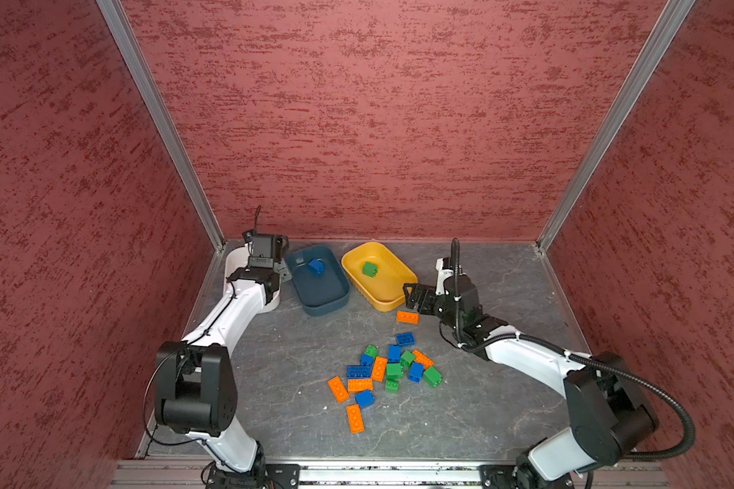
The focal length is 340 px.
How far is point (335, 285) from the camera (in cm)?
109.6
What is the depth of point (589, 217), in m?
1.033
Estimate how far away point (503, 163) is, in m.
1.017
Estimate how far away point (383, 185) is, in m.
1.079
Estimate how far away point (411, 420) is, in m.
0.850
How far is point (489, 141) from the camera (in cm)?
96.1
